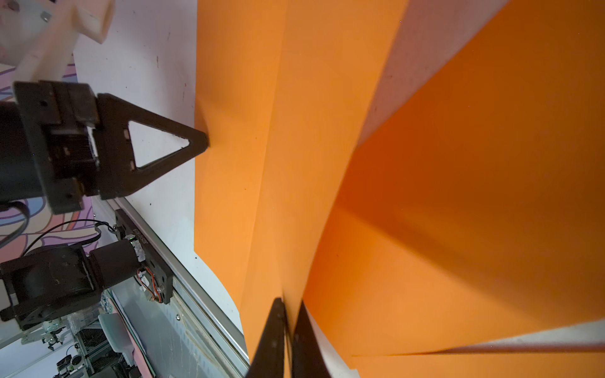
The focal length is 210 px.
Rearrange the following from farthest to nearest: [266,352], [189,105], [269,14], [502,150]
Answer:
[189,105]
[269,14]
[502,150]
[266,352]

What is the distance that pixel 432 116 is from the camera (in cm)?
10.0

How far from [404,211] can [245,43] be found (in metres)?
0.149

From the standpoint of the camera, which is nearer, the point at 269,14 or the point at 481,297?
the point at 481,297

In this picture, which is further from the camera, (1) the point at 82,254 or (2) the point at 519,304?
(1) the point at 82,254

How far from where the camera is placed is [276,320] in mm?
78

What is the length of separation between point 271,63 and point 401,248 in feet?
0.443

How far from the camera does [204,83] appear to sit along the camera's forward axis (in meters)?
0.191

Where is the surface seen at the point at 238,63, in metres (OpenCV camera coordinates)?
(-0.041, -0.088, 0.160)

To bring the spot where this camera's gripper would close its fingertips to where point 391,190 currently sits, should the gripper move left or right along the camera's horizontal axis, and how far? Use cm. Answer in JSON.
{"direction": "right", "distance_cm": 5.5}

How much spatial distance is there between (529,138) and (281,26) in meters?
0.134

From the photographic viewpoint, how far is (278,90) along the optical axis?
0.140 metres

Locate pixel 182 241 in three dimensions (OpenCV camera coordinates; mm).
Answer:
(-151, 68, 291)

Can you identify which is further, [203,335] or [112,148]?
[203,335]

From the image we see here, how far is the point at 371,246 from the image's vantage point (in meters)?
0.132

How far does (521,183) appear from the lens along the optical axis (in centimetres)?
8.8

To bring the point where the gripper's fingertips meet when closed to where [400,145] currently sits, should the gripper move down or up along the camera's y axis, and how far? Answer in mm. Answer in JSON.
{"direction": "up", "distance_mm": 72}

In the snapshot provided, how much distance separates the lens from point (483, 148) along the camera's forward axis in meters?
0.092

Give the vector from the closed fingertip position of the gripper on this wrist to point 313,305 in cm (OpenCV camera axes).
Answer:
(1.7, 3.7, 7.5)

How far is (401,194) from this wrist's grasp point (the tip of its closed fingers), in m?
0.079

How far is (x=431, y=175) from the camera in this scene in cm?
10.6

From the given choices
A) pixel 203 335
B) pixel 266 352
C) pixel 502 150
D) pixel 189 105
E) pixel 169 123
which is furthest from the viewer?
pixel 203 335

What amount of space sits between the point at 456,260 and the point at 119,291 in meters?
0.760

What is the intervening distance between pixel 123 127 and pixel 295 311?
168 mm

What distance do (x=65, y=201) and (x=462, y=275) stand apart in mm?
217

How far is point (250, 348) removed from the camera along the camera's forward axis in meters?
0.232

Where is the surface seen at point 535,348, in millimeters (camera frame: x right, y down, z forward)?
(111, 68, 96)
